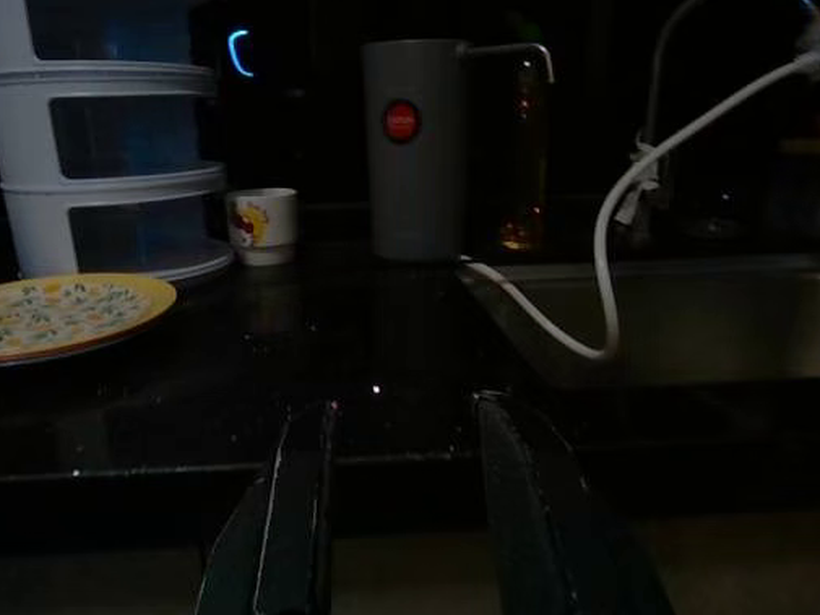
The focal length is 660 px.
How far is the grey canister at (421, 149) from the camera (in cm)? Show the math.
True size ~ 10.8 cm
Endpoints: (367, 151), (465, 149)
Size in pixels = sqrt((465 - 367)**2 + (151 - 149)**2) = 98 px
Depth = focal length * true size / size in pixels = 660 * 10.8 / 98 = 72.7 cm
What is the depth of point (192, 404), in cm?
40.7
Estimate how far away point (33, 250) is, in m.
0.648
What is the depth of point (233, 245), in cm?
77.1
